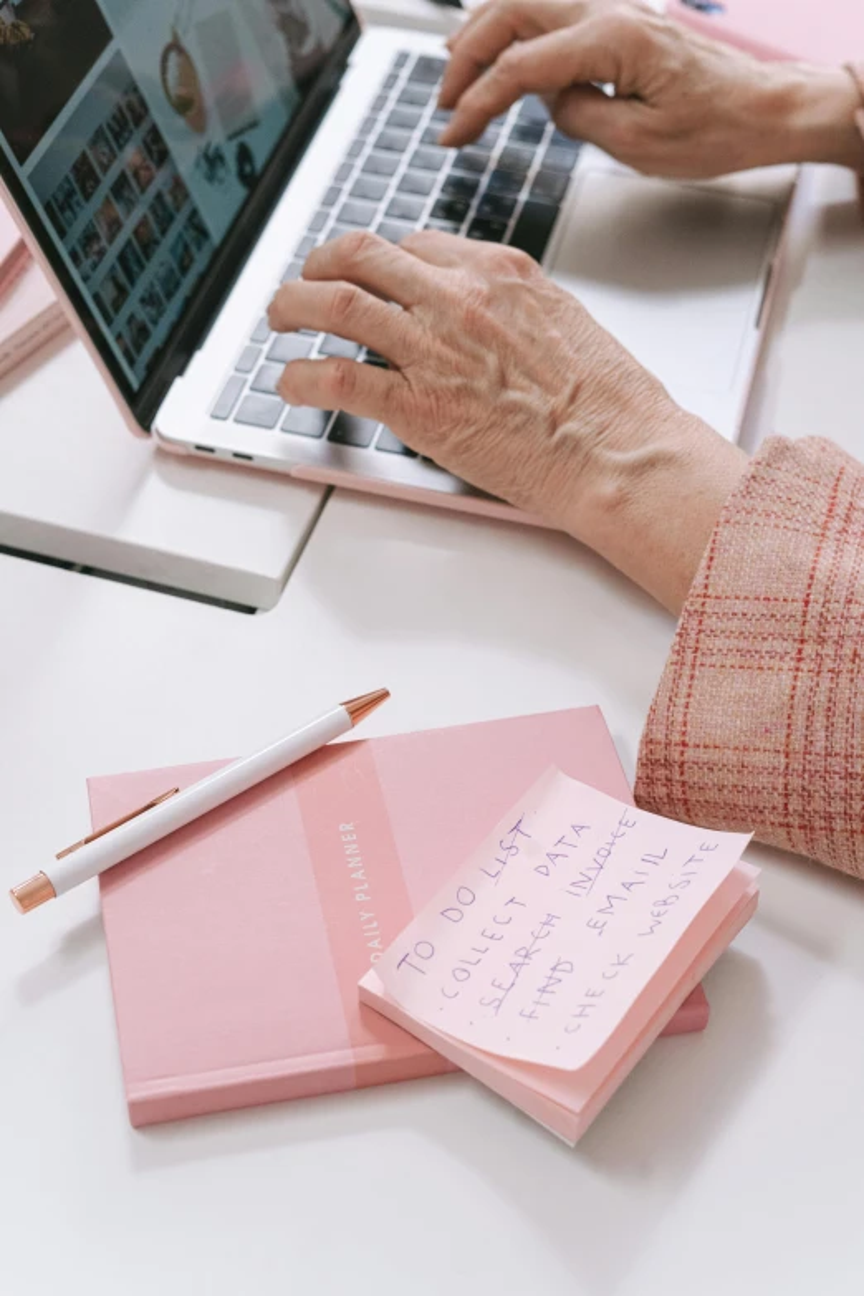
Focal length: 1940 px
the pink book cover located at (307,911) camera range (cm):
56.4
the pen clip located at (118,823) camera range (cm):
57.8
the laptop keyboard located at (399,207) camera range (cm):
80.2
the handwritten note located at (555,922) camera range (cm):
55.5
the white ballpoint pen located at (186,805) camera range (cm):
58.0
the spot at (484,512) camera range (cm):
69.2
